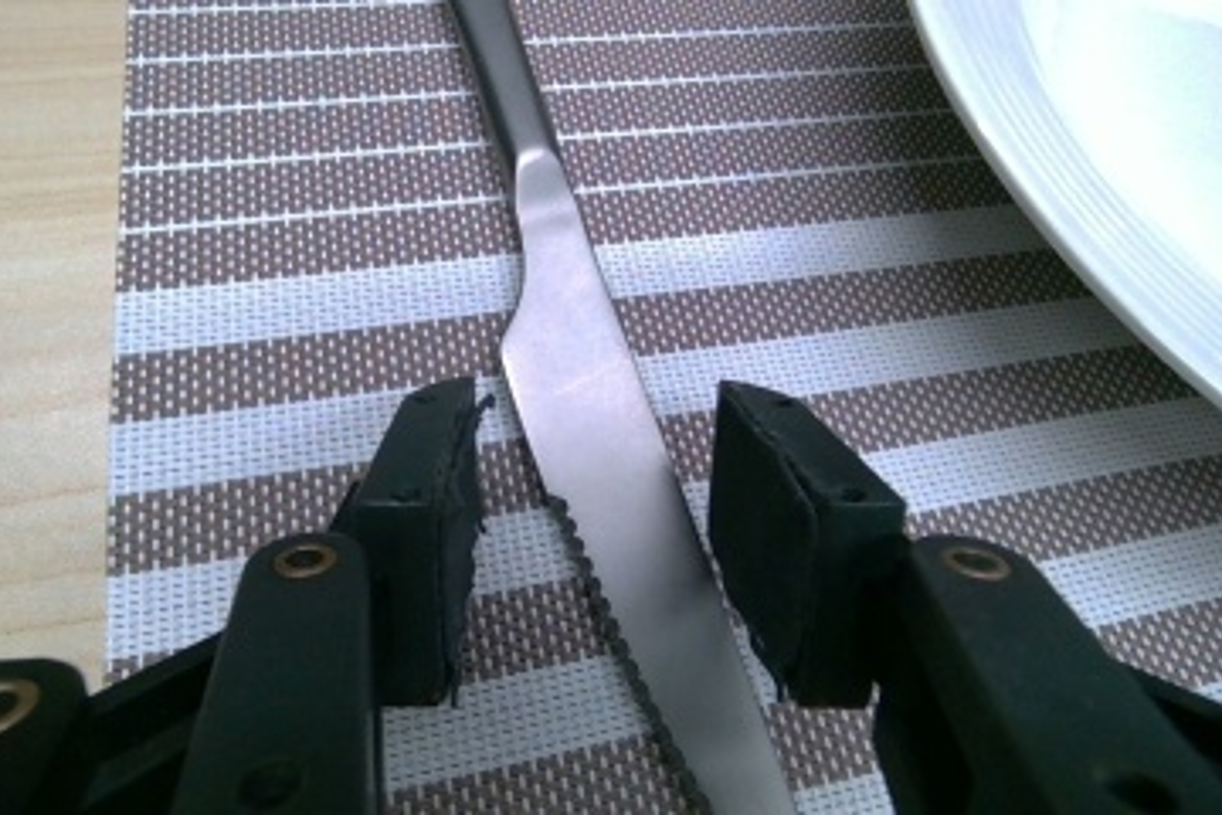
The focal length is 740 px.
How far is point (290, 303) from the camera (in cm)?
12.1
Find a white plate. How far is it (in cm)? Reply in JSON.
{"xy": [1098, 86], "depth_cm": 15.1}
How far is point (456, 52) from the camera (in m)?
0.146
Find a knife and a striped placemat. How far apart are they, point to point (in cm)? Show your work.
Knife: pixel (588, 419), depth ≈ 11.7 cm
Striped placemat: pixel (829, 263), depth ≈ 13.6 cm
Gap across the image ≈ 5.4 cm
Depth gap = 13.6 - 11.7 = 1.9 cm
Straight-line distance = √(gap across the image² + depth gap²) = √(5.4² + 1.9²) = 5.7 cm
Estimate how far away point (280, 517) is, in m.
0.108
